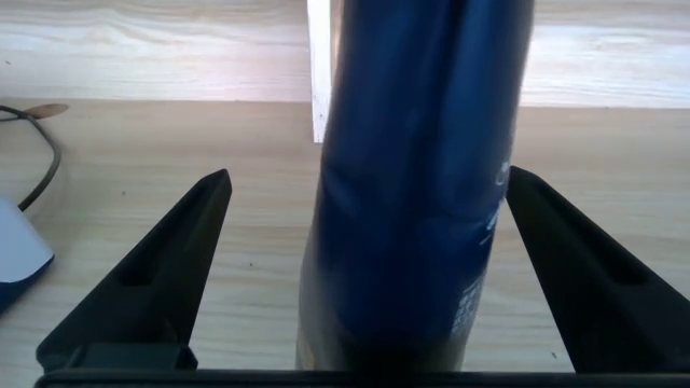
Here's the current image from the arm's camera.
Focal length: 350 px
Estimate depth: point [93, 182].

30.9 cm.

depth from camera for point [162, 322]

I'd estimate 7.5 cm.

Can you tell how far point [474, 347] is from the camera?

Depth: 17.7 cm.

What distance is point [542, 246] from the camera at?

10.1 cm.

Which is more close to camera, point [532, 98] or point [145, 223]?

Point [145, 223] is nearer the lens.

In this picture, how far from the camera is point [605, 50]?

Estimated at 33.9 cm.

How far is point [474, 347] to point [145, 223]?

Somewhere around 23.8 cm.

